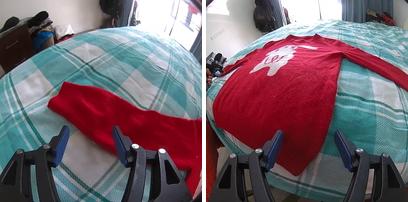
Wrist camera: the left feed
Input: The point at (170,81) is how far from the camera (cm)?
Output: I'd estimate 20.5 cm.
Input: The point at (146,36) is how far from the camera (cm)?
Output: I'd estimate 39.5 cm.
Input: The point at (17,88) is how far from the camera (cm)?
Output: I'd estimate 13.7 cm.
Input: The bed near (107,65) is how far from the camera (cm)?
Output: I'd estimate 20.1 cm.
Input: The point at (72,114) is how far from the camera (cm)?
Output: I'd estimate 13.1 cm.
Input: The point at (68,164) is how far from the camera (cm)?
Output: I'd estimate 9.6 cm.
